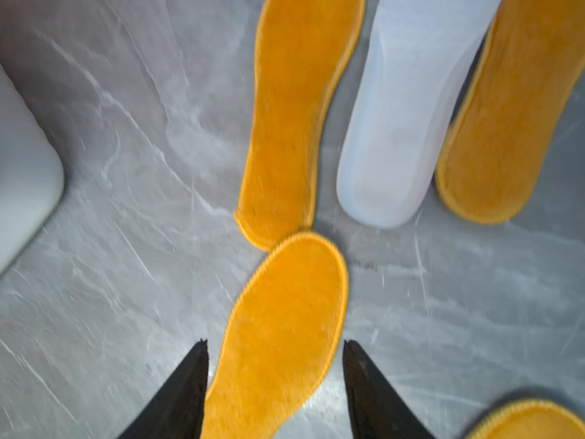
Question: Which direction, right or left, is a sideways-moving arm going if it passes over the white insole located at 425,34 before the orange-yellow insole located at 286,319?
Answer: left

Question: Suppose the orange-yellow insole located at 286,319 is to be moved into the white insole located at 425,34's column of the photo. Is the needed shift toward the right?
Answer: yes

